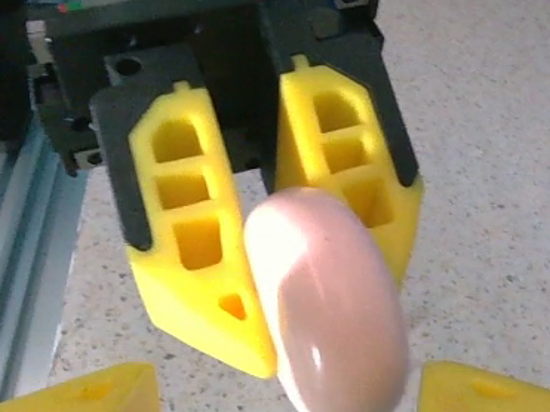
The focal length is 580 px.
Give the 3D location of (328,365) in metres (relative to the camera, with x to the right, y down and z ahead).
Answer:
(0.010, 0.028, 0.105)

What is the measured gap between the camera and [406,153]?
133 millimetres

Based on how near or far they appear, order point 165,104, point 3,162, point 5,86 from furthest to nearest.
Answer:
point 5,86 → point 3,162 → point 165,104

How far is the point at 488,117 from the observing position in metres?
0.492

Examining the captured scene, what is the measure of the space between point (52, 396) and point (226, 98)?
0.337 feet

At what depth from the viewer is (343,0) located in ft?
0.536

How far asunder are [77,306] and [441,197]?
0.258m

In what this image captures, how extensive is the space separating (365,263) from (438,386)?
28 mm

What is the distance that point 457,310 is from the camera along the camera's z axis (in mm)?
359

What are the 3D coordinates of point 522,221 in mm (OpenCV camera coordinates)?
(177, 11, 413)

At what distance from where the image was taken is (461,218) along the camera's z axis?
16.18 inches

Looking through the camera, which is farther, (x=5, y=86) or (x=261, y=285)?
(x=5, y=86)

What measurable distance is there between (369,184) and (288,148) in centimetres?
2.2

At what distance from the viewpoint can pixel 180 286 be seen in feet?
0.386

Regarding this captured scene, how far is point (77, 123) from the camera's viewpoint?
16.2 centimetres

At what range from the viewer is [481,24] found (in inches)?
23.57

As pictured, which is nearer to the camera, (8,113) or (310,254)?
(310,254)

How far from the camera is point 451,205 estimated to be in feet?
1.375

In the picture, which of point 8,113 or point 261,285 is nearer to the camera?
point 261,285

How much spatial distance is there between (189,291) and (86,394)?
39mm

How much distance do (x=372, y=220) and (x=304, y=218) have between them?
1.21 inches

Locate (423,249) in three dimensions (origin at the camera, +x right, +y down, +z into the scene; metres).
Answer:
(0.099, 0.029, 0.389)

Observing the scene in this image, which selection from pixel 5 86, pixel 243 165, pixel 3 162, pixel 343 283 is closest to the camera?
pixel 343 283
